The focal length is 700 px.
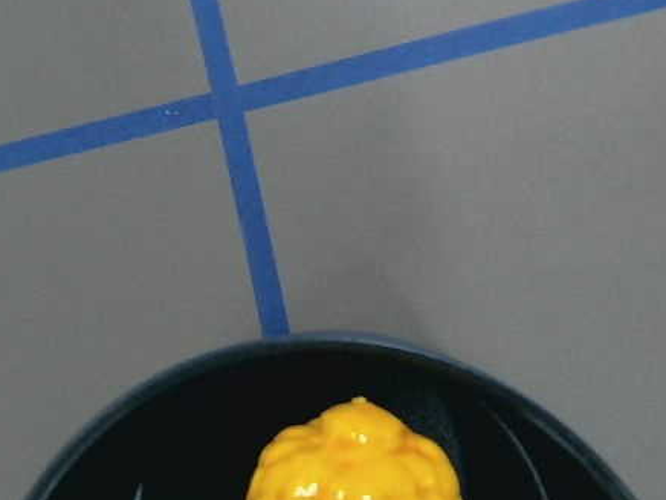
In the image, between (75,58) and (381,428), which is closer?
(381,428)

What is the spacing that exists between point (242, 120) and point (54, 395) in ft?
0.404

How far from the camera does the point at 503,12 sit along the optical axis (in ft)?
0.825

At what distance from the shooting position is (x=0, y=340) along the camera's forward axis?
256 mm

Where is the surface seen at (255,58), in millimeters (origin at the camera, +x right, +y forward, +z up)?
(-28, 254, 69)

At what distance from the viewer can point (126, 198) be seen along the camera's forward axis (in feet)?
0.836

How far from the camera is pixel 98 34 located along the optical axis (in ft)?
0.842

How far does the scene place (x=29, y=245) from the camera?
0.256 metres

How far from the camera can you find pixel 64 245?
25.5 centimetres

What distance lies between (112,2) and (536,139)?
0.161 meters

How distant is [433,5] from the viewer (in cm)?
25.2

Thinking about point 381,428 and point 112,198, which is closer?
point 381,428

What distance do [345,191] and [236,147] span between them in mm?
43

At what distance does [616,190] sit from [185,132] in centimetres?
15.2

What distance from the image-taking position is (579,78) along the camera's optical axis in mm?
250

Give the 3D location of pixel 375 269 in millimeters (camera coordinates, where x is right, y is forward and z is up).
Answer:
(15, 251, -7)

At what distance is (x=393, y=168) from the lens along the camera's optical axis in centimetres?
25.2

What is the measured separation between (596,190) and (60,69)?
0.197 m

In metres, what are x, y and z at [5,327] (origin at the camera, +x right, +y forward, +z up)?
(-0.123, 0.256, -0.029)

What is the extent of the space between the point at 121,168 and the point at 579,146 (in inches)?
6.39

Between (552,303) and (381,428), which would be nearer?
(381,428)
